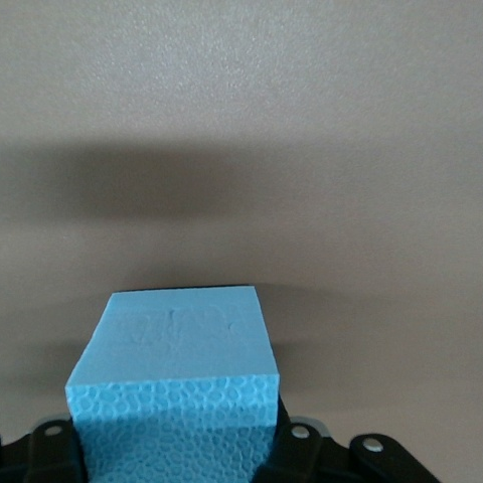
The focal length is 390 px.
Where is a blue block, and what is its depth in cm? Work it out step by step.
Location: (173, 386)
Opposite edges: (66, 384), (278, 384)
Apparent size = 278 − 66 = 212 px
True size ≈ 6.0 cm
Depth = focal length × true size / apparent size = 390 × 6.0 / 212 = 11.0 cm
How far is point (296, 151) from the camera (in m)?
0.14
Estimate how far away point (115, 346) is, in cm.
12.7
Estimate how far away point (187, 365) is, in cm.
11.7
